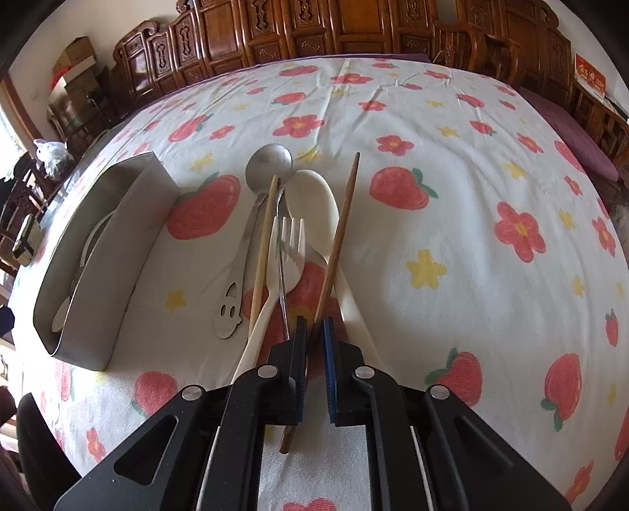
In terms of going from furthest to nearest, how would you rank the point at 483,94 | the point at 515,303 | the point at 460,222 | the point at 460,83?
the point at 460,83 → the point at 483,94 → the point at 460,222 → the point at 515,303

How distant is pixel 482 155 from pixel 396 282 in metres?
0.177

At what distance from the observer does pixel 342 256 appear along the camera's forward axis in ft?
0.496

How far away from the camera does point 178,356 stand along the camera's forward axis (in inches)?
5.29

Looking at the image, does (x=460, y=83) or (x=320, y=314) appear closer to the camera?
(x=320, y=314)

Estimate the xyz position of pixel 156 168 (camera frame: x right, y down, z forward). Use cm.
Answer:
(-14.3, -8.8, 17.5)

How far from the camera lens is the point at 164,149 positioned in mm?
290

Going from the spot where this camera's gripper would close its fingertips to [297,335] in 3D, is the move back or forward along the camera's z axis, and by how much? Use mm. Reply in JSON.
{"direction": "back", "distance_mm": 28}

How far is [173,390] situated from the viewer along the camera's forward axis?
0.123m

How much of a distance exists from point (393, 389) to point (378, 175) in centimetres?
16.2

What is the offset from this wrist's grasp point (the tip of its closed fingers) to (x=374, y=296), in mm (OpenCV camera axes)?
(34, -19, 6)

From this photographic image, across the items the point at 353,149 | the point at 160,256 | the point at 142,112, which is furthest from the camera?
the point at 142,112

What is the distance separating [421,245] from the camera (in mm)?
146

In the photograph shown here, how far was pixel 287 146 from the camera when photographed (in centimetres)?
22.1

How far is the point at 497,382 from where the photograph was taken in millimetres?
96

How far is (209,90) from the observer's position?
0.414 meters

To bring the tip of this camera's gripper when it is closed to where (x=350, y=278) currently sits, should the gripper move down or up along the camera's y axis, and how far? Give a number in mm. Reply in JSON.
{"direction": "up", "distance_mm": 28}

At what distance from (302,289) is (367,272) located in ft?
0.132

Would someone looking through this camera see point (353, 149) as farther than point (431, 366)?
Yes

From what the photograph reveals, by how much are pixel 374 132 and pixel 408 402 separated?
0.769ft

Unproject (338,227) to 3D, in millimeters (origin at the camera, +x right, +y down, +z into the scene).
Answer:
(16, -24, 148)

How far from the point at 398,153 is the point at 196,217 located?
18.9cm

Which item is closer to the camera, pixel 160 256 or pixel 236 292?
pixel 236 292

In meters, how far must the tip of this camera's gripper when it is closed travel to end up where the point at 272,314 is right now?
0.028

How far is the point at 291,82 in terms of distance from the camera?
331 millimetres

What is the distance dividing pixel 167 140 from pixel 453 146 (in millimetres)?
407

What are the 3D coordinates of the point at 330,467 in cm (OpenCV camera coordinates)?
(0.9, 10.4, 9.3)
